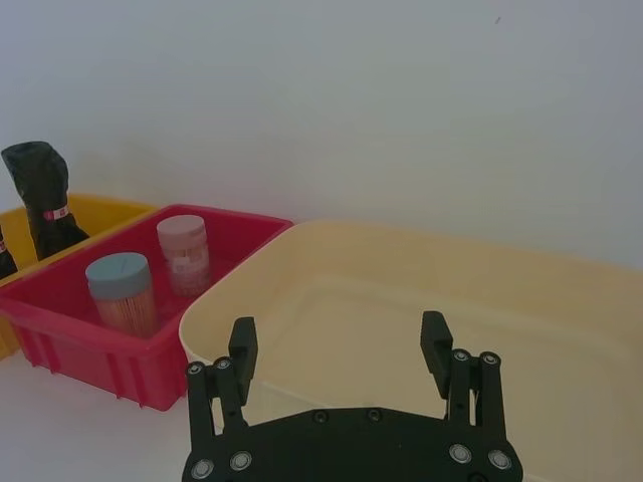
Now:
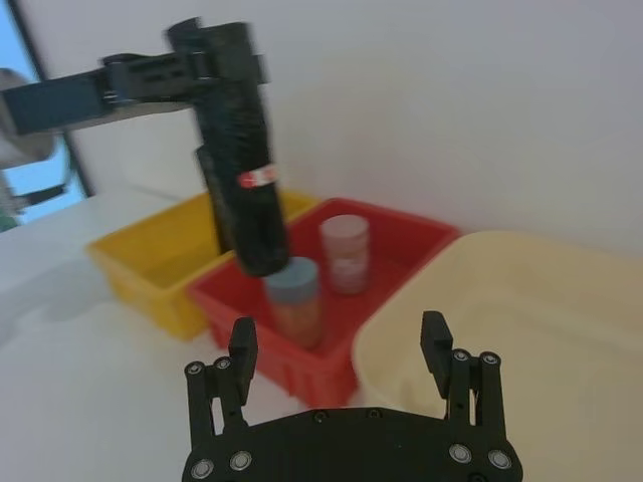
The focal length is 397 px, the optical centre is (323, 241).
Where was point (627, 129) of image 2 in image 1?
[407, 124]
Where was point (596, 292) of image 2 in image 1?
[405, 263]
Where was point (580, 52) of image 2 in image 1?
[366, 62]
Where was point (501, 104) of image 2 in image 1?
[314, 106]
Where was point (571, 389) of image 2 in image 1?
[389, 344]
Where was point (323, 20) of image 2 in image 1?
[146, 26]
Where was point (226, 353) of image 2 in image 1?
[46, 368]
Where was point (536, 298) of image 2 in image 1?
[362, 276]
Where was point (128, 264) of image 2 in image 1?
out of view
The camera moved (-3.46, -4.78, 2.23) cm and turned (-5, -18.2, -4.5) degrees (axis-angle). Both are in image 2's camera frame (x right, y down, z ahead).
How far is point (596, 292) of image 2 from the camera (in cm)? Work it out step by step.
In image 1: (405, 263)
Lens distortion: small
Without the rotation = (405, 263) rotated by (5, 18.2, 4.5) degrees = (550, 241)
Shift in y = 241 - 292 = -51 px
Pixels from centre = 241 - 241 = 0 px
Depth = (focal length × move down - pixels from centre × move ahead) / shift = (397 × (-4.78) - 0 × 2.23) / (-51) = (-1897.66 - 0) / (-51) = -1897.66 / (-51) = 37.2 cm
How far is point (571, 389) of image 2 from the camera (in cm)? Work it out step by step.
In image 1: (389, 344)
Lens distortion: small
Without the rotation = (389, 344) rotated by (5, 18.2, 4.5) degrees = (520, 327)
Shift in y = 327 - 389 = -62 px
Pixels from centre = 327 - 241 = 86 px
Depth = (focal length × move down - pixels from centre × move ahead) / shift = (397 × (-4.78) - 86 × 2.23) / (-62) = (-1897.66 - 191.78) / (-62) = -2089.44 / (-62) = 33.7 cm
